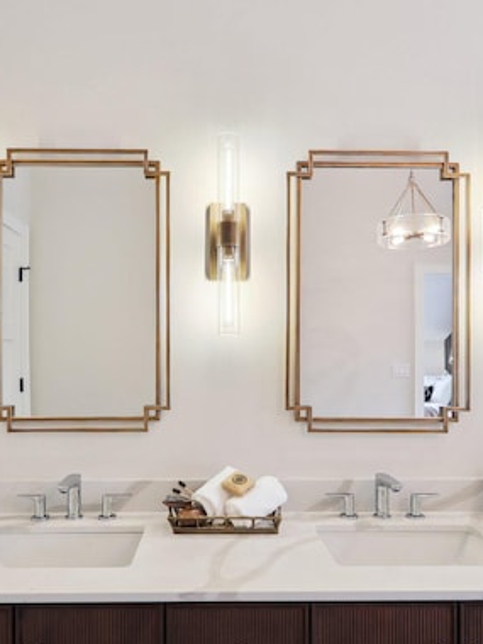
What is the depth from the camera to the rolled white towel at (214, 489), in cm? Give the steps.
Edges: (192, 501), (234, 467)
Physical size across the view ≈ 15.3 cm
Size in pixels = √((234 − 192)² + (501 − 467)²) = 54 px
Focal length ≈ 580 px
Distance from the camera = focal length × physical size ÷ size in pixels = 580 × 15.3 ÷ 54 = 164.3 cm
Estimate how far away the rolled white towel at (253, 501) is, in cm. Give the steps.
Edges: (226, 516), (279, 479)
Physical size across the view ≈ 18.4 cm
Size in pixels = √((279 − 226)² + (516 − 479)²) = 65 px
Distance from the camera = focal length × physical size ÷ size in pixels = 580 × 18.4 ÷ 65 = 164.2 cm
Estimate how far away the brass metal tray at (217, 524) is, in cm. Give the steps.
Edges: (167, 521), (281, 521)
Physical size across the view ≈ 31.8 cm
Size in pixels = 281 − 167 = 114 px
Distance from the camera = focal length × physical size ÷ size in pixels = 580 × 31.8 ÷ 114 = 161.8 cm
